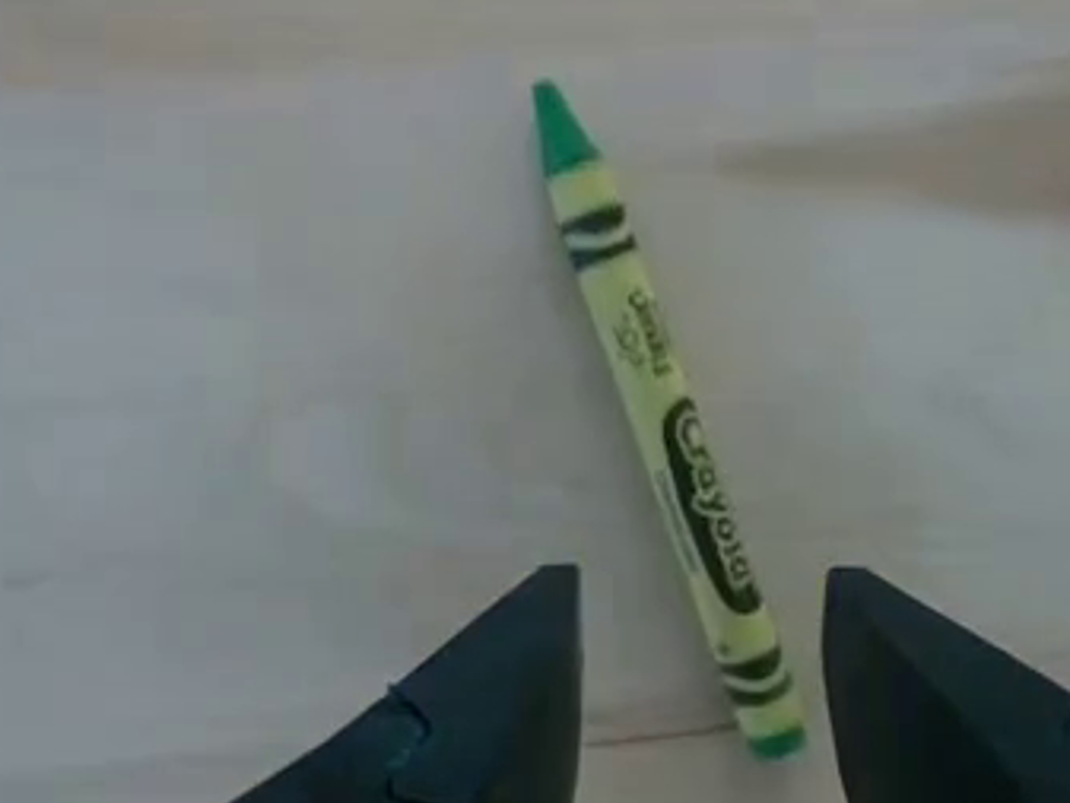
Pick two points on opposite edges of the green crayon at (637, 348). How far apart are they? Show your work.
Actual size: about 9.6 cm
Edges: (542, 80), (783, 756)
Size in pixels = sqrt((783 - 542)^2 + (756 - 80)^2) = 718 px
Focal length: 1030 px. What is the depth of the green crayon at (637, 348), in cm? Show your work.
Distance from the camera = focal length * actual size / size in pixels = 1030 * 9.6 / 718 = 13.8 cm
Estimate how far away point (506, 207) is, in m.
0.137
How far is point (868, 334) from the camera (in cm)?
14.3
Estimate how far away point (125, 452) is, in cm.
13.6
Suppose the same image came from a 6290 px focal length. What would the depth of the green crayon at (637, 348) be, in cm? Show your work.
Distance from the camera = focal length * actual size / size in pixels = 6290 * 9.6 / 718 = 84.1 cm
